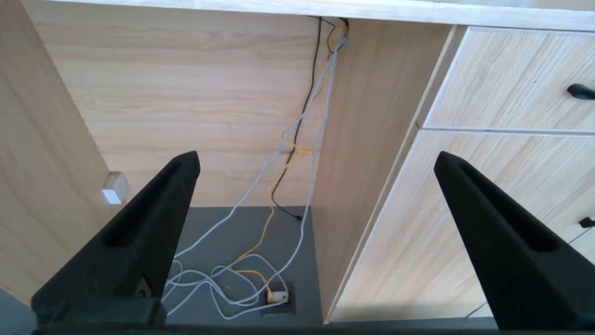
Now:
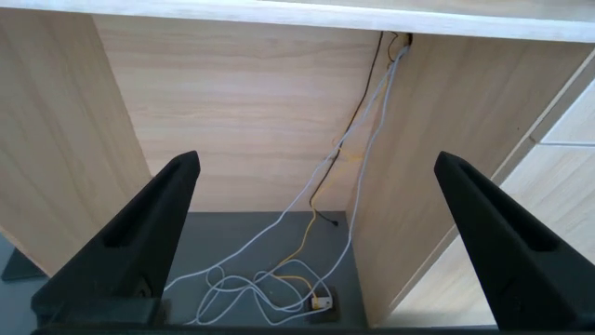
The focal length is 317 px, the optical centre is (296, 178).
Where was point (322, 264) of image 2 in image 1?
[280, 259]
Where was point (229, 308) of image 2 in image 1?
[183, 302]
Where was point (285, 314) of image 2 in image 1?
[240, 308]
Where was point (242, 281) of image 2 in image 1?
[199, 275]
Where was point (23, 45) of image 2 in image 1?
out of view
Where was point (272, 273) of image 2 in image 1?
[230, 267]
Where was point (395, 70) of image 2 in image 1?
[335, 61]
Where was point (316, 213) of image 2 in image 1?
[277, 208]
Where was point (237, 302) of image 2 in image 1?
[192, 296]
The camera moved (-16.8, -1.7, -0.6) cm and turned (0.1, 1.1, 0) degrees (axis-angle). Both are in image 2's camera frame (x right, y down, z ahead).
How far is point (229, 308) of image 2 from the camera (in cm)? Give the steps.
Match in image 1: (183, 302)
Lens distortion: small
Without the rotation = (183, 302) rotated by (-0.1, -1.1, 0) degrees = (176, 304)
Parallax in x = 176 − 229 = -53 px
Pixels from centre = 176 − 296 = -120 px
Depth = (focal length × move right − pixels from centre × move ahead) / parallax = (317 × (-16.8) − (-120) × (-0.6)) / (-53) = (-5325.6 − 72) / (-53) = -5397.6 / (-53) = 101.8 cm
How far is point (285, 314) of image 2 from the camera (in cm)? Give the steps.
Match in image 1: (240, 308)
Lens distortion: small
Without the rotation = (240, 308) rotated by (-0.1, -1.1, 0) degrees = (234, 309)
Parallax in x = 234 − 285 = -51 px
Pixels from centre = 234 − 296 = -62 px
Depth = (focal length × move right − pixels from centre × move ahead) / parallax = (317 × (-16.8) − (-62) × (-0.6)) / (-51) = (-5325.6 − 37.2) / (-51) = -5362.8 / (-51) = 105.2 cm
